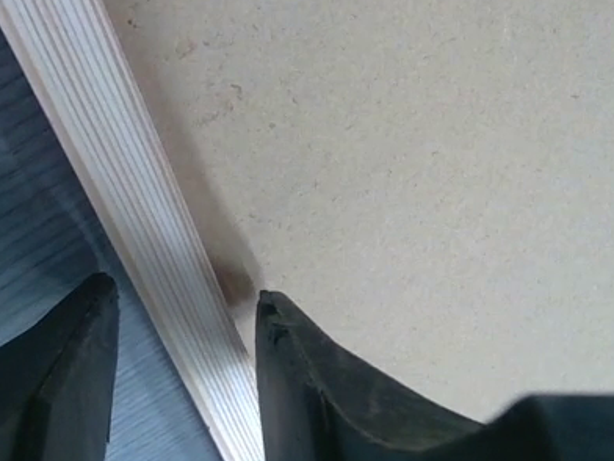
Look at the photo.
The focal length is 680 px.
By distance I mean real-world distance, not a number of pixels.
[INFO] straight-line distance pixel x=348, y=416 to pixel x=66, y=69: 2.9 inches
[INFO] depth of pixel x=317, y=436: 3.1 inches
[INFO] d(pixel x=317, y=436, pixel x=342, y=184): 3.7 inches
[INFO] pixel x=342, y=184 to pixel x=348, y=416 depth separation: 3.4 inches
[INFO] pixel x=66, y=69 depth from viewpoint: 4.4 inches
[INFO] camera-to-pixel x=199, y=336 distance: 6.2 inches
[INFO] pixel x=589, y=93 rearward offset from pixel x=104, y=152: 2.8 inches
